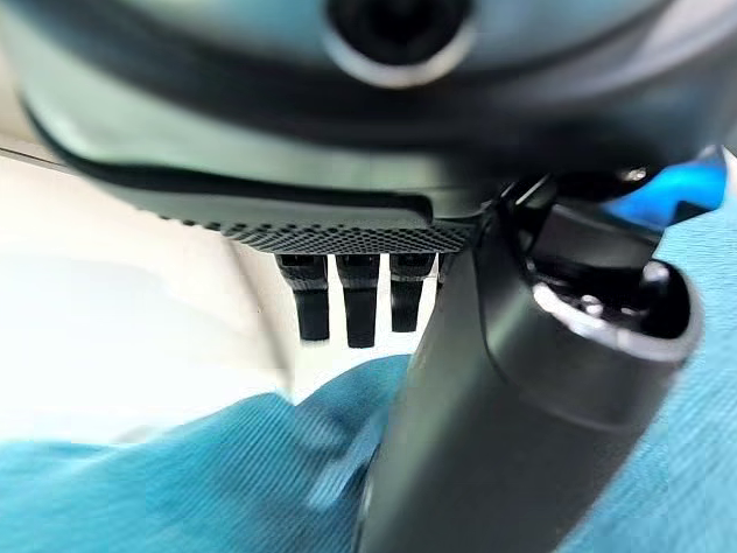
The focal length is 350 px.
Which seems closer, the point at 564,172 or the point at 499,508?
the point at 564,172

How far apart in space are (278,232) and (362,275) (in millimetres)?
62

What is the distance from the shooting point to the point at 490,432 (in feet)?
0.24

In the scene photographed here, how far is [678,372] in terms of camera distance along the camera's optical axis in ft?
0.20

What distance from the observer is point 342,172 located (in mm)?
62

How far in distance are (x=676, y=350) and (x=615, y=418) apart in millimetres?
16

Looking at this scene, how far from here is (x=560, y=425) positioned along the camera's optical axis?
65mm

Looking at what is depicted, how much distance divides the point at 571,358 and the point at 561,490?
0.113 ft

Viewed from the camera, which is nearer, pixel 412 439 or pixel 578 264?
pixel 578 264

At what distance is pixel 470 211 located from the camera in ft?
0.24

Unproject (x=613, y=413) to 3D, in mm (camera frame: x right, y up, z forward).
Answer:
(44, -25, 61)

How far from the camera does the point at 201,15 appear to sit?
0.04m

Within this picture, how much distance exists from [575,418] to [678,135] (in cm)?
4.9

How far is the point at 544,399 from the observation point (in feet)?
0.21

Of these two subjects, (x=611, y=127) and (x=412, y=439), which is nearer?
(x=611, y=127)

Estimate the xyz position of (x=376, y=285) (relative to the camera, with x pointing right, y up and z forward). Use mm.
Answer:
(3, -4, 150)

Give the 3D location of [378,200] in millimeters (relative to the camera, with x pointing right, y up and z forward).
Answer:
(2, 15, 68)

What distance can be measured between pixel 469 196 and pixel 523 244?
0.56 inches

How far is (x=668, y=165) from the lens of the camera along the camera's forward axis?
0.181 feet

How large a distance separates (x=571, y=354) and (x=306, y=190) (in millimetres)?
56

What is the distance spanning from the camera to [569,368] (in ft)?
0.20
